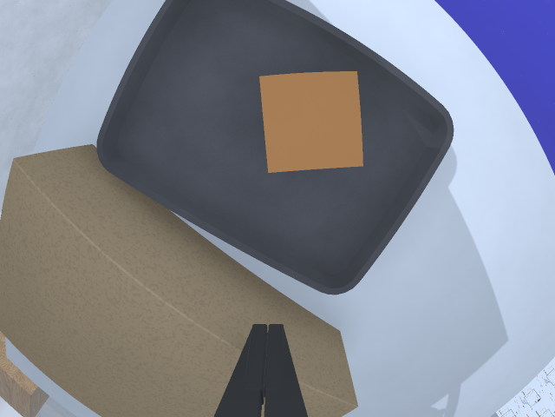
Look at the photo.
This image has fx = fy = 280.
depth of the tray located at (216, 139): 0.175 m
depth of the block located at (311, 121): 0.126 m
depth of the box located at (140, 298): 0.120 m
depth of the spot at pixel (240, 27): 0.154 m
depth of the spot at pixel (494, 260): 0.200 m
